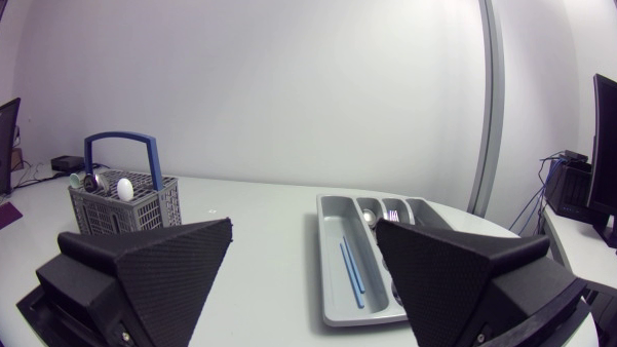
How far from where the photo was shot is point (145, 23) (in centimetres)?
64.4

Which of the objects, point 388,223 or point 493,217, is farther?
point 493,217

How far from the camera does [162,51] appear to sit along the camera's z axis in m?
0.687

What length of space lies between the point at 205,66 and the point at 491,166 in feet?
3.302

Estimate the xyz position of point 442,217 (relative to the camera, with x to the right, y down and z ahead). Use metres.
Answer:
(0.302, 0.101, 0.458)

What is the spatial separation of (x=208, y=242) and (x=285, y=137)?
722 mm

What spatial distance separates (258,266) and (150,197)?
0.211m

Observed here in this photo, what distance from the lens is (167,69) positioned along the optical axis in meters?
0.708

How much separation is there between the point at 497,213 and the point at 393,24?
0.970 m

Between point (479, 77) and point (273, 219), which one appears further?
point (479, 77)

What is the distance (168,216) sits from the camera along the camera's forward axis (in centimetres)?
37.4

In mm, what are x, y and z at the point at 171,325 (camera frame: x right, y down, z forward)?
(-42, 48, 52)

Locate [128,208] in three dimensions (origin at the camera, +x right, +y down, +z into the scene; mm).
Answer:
(-268, 56, 271)

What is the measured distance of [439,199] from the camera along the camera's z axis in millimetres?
852

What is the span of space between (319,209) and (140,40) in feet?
3.203

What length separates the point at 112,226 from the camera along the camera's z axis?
281mm

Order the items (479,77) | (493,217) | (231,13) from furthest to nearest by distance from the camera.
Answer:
(493,217) > (479,77) > (231,13)

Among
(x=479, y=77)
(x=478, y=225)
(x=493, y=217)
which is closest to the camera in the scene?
(x=478, y=225)

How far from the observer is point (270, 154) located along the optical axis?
0.800m

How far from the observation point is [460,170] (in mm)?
821

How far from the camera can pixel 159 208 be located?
340 mm

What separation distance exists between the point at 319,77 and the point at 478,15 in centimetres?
81.0

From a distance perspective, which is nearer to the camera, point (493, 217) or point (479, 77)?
point (479, 77)
